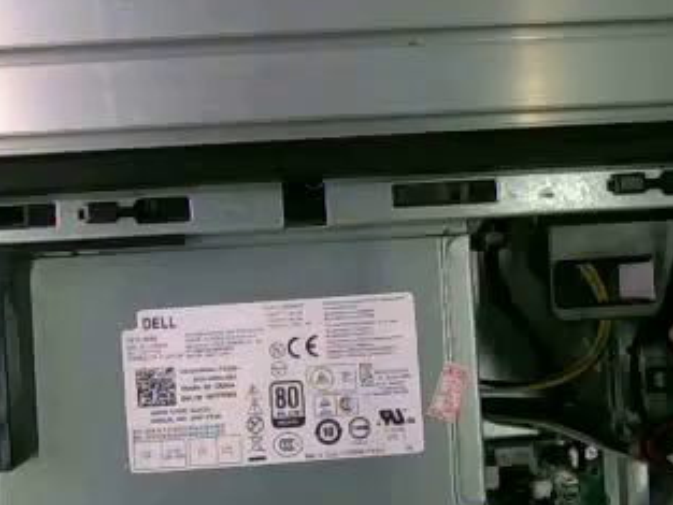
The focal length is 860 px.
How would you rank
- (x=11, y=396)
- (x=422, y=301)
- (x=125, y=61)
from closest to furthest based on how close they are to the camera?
1. (x=11, y=396)
2. (x=422, y=301)
3. (x=125, y=61)

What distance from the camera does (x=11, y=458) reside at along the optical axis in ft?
0.680

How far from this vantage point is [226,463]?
0.221 meters

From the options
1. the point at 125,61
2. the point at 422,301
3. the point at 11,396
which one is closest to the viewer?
the point at 11,396

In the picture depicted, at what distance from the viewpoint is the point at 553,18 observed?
0.401 m

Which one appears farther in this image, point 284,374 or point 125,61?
point 125,61

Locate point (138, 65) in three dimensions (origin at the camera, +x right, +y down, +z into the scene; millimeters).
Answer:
(-89, -84, 377)

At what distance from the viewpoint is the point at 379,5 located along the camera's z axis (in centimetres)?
39.2

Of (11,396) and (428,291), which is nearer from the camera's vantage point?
(11,396)

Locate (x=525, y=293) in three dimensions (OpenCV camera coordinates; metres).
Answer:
(0.083, 0.018, 0.389)

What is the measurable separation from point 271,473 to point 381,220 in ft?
0.236

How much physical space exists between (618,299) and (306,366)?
8.7 cm

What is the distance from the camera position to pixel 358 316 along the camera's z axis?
0.226 meters

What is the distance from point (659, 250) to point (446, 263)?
60mm

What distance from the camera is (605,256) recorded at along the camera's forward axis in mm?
239

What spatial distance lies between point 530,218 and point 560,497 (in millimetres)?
193

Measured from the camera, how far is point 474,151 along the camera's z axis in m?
0.221

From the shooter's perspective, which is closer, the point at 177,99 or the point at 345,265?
the point at 345,265

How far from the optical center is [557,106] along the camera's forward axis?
40.0cm

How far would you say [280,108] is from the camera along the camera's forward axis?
384 mm

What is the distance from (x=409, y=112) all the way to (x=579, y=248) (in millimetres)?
169

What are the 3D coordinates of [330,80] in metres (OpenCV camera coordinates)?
(-0.003, -0.077, 0.387)
